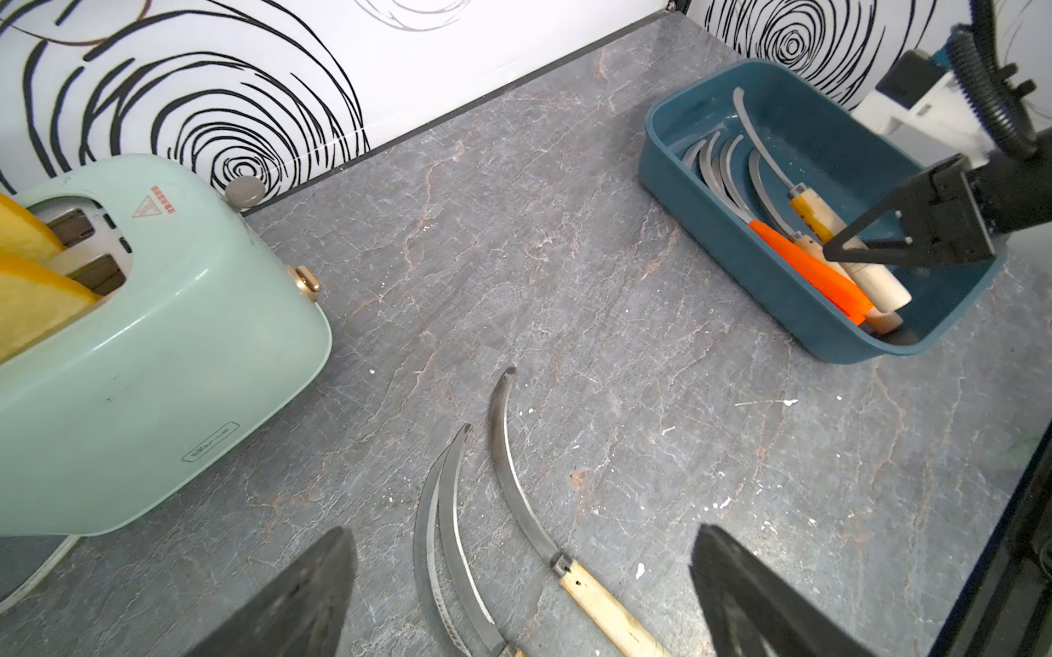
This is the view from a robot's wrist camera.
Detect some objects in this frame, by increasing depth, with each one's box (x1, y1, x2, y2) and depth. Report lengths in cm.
1. light green toaster: [0, 155, 331, 535]; 22.2 cm
2. sickle with wooden handle: [490, 366, 671, 657]; 27.4 cm
3. sickle with wooden handle: [437, 424, 525, 657]; 28.1 cm
4. sickle with wooden handle: [413, 447, 471, 657]; 28.7 cm
5. sickle with wooden handle: [748, 150, 903, 336]; 38.2 cm
6. blue plastic bin: [639, 60, 1004, 364]; 47.8 cm

